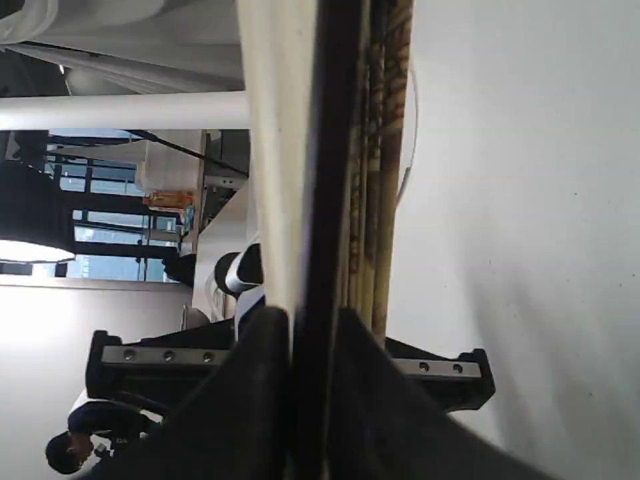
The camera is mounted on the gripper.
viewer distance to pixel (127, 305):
3.503 m
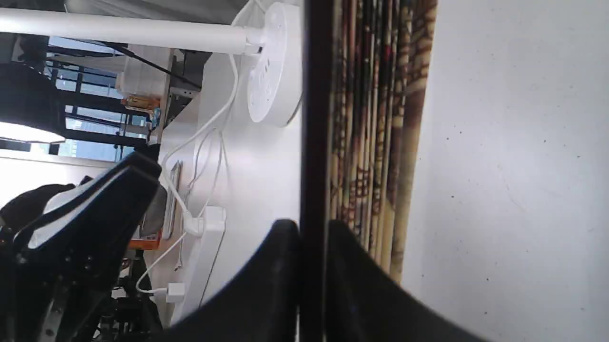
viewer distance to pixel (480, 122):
0.225 m
